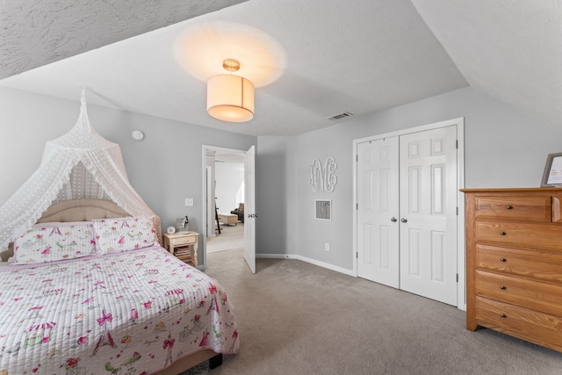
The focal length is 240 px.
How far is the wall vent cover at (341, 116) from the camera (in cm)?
367.0
